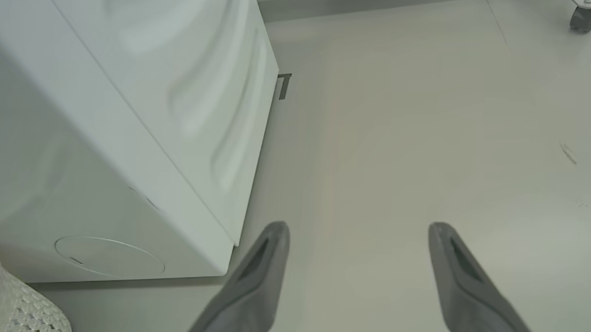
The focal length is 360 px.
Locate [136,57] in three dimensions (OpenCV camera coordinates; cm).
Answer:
(-13.5, -9.1, 34.2)

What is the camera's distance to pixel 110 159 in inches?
11.88

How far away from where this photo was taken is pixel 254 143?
2.004ft

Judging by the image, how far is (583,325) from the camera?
0.321m

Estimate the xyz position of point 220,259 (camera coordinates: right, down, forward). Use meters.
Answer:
(-0.094, 0.116, 0.445)

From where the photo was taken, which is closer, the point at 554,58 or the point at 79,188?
the point at 79,188

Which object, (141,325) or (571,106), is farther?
(571,106)

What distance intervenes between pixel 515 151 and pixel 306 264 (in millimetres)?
361

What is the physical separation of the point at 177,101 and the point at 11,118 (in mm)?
148

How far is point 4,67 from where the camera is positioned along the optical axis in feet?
0.810

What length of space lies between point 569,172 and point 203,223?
0.498 m

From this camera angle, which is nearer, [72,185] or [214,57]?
[72,185]

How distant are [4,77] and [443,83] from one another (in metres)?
0.634

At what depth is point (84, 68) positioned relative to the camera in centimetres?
28.5

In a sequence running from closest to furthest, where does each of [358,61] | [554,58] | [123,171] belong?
[123,171] < [554,58] < [358,61]

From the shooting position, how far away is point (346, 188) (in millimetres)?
549

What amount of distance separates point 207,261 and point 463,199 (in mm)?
351

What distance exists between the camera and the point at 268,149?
66.0 centimetres

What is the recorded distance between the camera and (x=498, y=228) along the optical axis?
1.412ft

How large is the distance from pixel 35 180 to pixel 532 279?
0.512 meters

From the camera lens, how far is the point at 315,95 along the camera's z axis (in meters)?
0.748

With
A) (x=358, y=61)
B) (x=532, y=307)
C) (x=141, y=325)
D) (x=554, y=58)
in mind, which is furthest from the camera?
(x=358, y=61)

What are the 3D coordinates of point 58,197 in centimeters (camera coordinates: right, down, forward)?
(-21.2, 3.0, 34.3)
